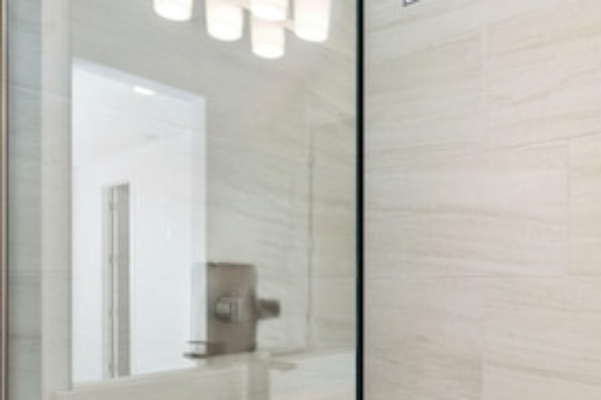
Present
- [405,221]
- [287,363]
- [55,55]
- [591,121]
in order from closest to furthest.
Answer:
[287,363] < [55,55] < [591,121] < [405,221]

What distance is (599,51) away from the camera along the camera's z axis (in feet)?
3.95

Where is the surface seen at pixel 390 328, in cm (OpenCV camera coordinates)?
(23, 33, 151)

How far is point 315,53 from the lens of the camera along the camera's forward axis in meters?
0.80

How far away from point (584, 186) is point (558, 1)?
401 mm

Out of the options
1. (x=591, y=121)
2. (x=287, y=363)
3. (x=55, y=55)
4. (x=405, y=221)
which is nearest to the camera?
(x=287, y=363)

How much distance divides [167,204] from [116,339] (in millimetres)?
187

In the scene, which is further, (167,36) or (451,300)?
(451,300)

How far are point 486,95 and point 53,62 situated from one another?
887mm

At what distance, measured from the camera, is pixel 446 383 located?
4.50 ft

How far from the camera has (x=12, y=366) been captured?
3.06 ft

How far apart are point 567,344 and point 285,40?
0.83 metres

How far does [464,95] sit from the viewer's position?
56.6 inches

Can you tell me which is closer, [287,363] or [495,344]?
[287,363]

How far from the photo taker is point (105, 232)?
84 centimetres

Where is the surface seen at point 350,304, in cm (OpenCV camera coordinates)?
(6, 13, 74)

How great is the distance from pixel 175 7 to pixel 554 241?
84cm

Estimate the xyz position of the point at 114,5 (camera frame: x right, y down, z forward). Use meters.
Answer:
(-0.23, -0.24, 0.87)

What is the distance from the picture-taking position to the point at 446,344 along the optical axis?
138 cm

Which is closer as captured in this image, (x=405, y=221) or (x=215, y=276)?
(x=215, y=276)

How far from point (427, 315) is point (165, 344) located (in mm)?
810

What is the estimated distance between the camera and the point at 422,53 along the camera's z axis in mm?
1548

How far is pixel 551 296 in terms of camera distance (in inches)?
47.4
